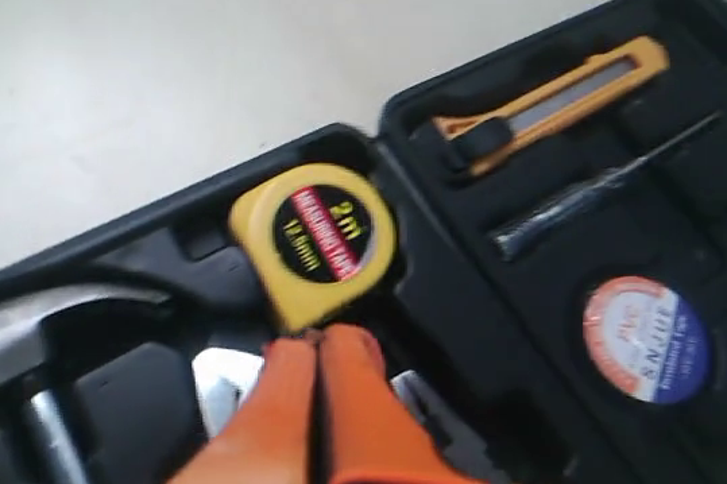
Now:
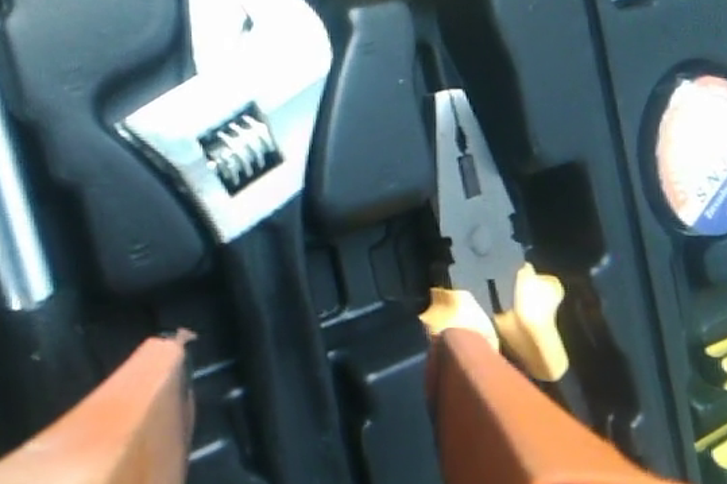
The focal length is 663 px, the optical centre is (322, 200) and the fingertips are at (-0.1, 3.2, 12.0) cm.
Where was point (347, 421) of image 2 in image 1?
out of view
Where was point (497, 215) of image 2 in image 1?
[473, 453]
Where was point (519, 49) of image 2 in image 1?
[435, 330]
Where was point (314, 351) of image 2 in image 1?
out of view
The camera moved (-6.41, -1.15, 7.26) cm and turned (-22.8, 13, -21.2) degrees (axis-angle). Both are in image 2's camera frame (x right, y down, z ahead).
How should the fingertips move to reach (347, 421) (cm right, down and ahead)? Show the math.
In image 1: out of view, so can't triangulate
Depth ≈ 15.1 cm
Right of the camera = (x - centre x) · depth / focal length = (347 - 322) · 15.1 / 663 = 0.6 cm
Down from the camera = (y - centre y) · depth / focal length = (421 - 200) · 15.1 / 663 = 5.0 cm
Offset = (right, down, depth) - fingertips = (0.6, 5.0, 15.1) - (-0.1, 3.2, 12.0) = (0.7, 1.8, 3.1) cm
Between the fingers? no
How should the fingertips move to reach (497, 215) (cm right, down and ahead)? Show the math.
In image 1: (473, 453)
Lens distortion: small
Corrected for the turn = (473, 453) rotated by (22.8, -13, 21.2) degrees = (270, 188)
Parallax in x = 270 - 497 = -227 px
Pixels from centre = 270 - 322 = -52 px
Depth = (focal length · move right - pixels from centre · move ahead) / parallax = (663 · (-6.41) - (-52) · 7.26) / (-227) = (-4249.83 - (-377.52)) / (-227) = -3872.31 / (-227) = 17.1 cm
Right of the camera = (x - centre x) · depth / focal length = (497 - 322) · 17.1 / 663 = 4.5 cm
Down from the camera = (y - centre y) · depth / focal length = (215 - 200) · 17.1 / 663 = 0.4 cm
Offset = (right, down, depth) - fingertips = (4.5, 0.4, 17.1) - (-0.1, 3.2, 12.0) = (4.6, -2.8, 5.1) cm
Between the fingers? no
